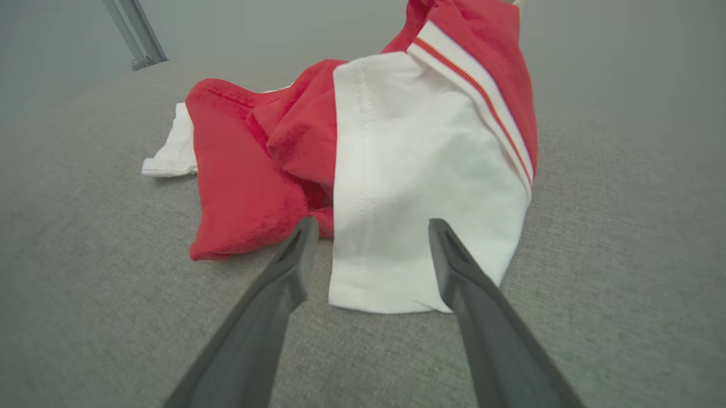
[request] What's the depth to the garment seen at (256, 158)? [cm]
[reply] 17
